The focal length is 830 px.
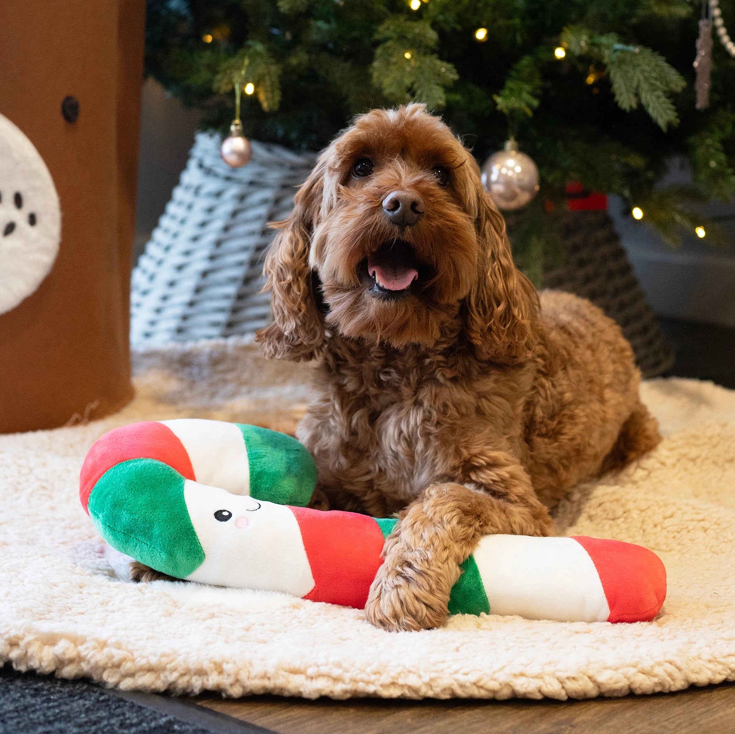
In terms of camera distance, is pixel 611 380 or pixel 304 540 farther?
pixel 611 380

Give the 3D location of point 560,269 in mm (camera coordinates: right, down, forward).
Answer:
(713, -359, 3072)

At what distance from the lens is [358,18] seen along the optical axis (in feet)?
7.72

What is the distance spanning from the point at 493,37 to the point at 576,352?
1047mm

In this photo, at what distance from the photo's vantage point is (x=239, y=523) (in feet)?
4.54

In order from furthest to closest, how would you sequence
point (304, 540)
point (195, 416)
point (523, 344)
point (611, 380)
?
point (195, 416) → point (611, 380) → point (523, 344) → point (304, 540)

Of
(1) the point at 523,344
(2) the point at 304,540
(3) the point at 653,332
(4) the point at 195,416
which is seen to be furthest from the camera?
(3) the point at 653,332

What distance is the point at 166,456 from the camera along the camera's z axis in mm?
1494

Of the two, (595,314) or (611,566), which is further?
(595,314)

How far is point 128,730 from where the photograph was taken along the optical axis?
3.51ft

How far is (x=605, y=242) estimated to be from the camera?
328 centimetres

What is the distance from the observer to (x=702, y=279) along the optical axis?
4.48m

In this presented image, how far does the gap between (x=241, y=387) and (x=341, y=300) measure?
53.6 inches

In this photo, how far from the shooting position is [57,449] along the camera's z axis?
2215 mm

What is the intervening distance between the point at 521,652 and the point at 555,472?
29.3 inches

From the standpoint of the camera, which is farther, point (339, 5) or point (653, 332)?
point (653, 332)

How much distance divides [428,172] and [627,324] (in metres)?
1.85

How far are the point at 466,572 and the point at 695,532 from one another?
72 cm

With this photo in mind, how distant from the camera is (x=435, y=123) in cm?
169

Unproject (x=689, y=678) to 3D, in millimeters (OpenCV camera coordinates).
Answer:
(477, 462, 1235)

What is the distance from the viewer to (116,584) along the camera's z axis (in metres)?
1.43

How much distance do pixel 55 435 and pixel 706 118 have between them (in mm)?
2234

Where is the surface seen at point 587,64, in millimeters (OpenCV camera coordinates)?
(695, -956, 2627)
